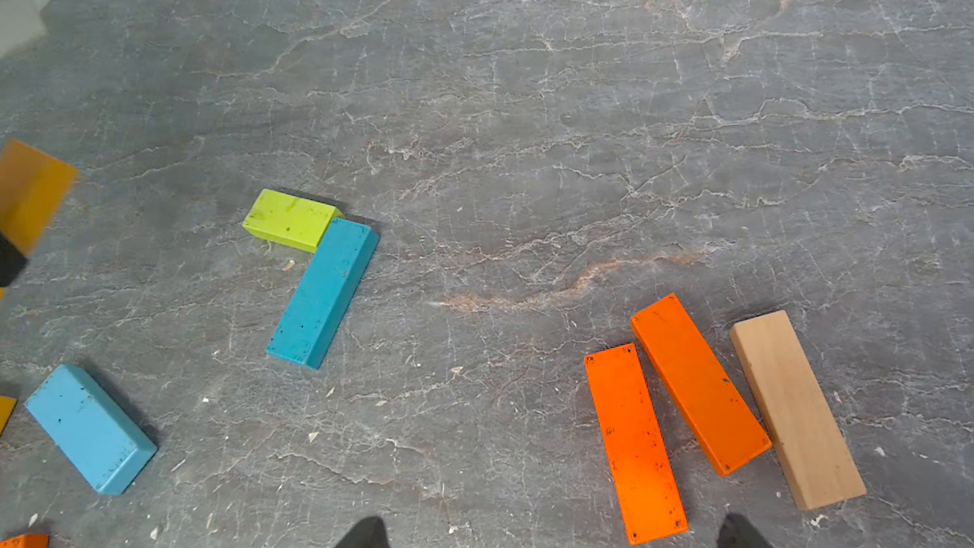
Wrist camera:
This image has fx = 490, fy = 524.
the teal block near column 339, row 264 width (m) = 0.034
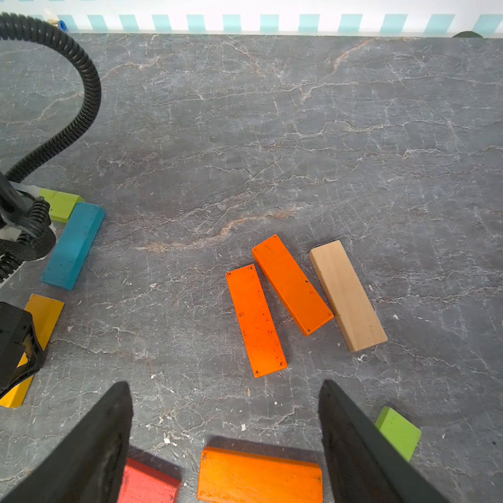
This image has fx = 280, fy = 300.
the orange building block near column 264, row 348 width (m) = 0.029
